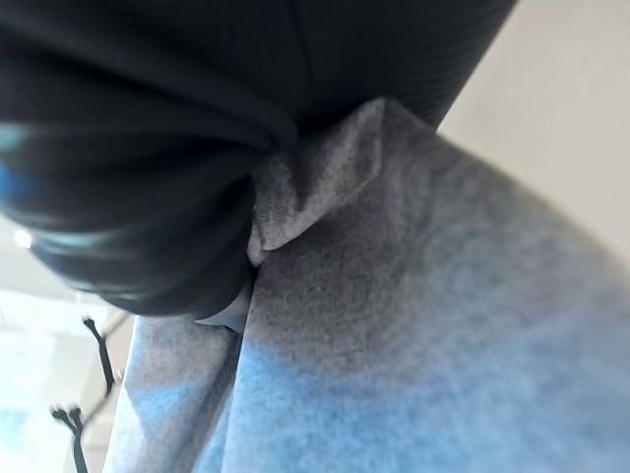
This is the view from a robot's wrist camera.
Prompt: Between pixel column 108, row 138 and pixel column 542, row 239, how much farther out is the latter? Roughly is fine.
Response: Approximately 2 cm

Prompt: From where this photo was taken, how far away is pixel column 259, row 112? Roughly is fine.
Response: Approximately 6 cm

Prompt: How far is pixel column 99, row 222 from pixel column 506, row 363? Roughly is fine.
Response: Approximately 9 cm

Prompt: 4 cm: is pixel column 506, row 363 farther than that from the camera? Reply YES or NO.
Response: YES

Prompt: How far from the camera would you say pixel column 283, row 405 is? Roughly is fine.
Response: Approximately 9 cm

